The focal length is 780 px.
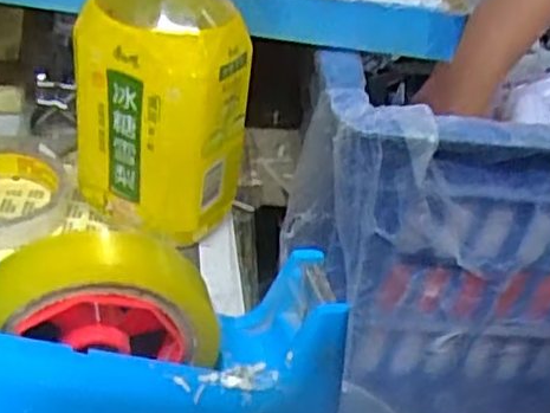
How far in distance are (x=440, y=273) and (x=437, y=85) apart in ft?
0.750

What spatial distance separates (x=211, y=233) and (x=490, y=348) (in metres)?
0.241

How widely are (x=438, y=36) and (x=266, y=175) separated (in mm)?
154

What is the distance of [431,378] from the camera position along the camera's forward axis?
0.615 m

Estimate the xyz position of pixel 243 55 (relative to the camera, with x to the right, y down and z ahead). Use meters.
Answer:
(-0.019, -0.086, 0.464)

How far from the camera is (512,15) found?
70.1 centimetres

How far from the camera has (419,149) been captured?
0.476m

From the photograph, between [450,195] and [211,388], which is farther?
[450,195]

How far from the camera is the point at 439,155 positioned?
1.618ft

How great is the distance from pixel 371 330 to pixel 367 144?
16.5 centimetres

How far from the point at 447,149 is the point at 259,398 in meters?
0.224

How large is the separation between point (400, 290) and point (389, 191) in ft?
0.303

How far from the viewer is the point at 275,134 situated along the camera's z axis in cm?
64.7

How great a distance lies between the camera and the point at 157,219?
49.2 centimetres

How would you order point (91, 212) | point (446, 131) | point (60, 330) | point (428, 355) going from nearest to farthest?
point (60, 330) → point (446, 131) → point (91, 212) → point (428, 355)

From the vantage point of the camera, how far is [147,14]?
0.506 m

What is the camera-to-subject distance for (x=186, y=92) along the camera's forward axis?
442mm

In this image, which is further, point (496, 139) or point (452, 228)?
point (452, 228)

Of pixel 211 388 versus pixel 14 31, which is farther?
pixel 14 31

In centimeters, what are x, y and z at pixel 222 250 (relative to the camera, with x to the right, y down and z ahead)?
(-3.4, 2.9, 51.2)

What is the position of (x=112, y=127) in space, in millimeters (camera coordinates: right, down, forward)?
(-98, -47, 472)

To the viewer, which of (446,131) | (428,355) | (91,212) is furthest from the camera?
(428,355)

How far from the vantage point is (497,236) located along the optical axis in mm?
539
